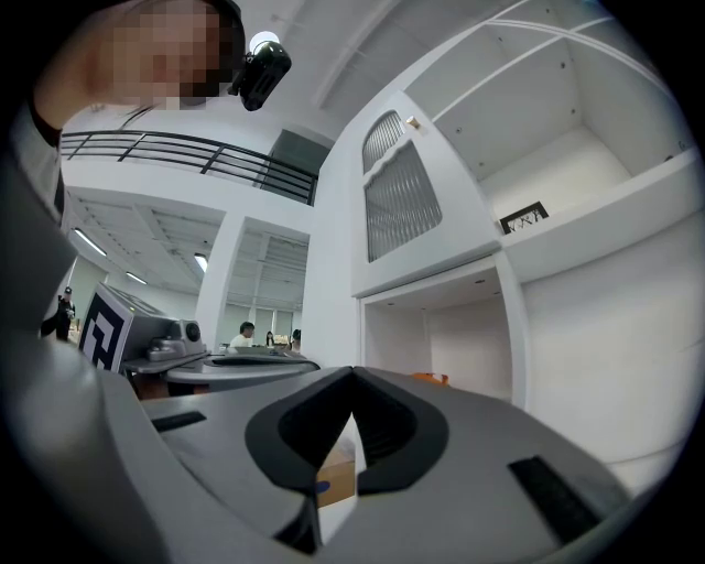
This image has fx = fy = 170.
is the spot at (337, 224) closer than 200cm to the camera
Yes or no? yes
Can you tell how far the spot at (339, 148) is from the camera? I need it in centimeters. 185cm
I'm trying to figure out if the spot at (216, 283) or the spot at (441, 150) is closer to the camera. Which? the spot at (441, 150)
What distance separates the spot at (278, 223) from the camera? I need it in centimeters. 173cm
What's the camera's distance to the spot at (455, 183)? I need it in centimeters. 19cm
What's the length of the vector from the spot at (455, 183) to the spot at (337, 224)? I need it in centimeters. 113cm
Camera distance of the spot at (355, 148)? I need it in centimeters. 54cm
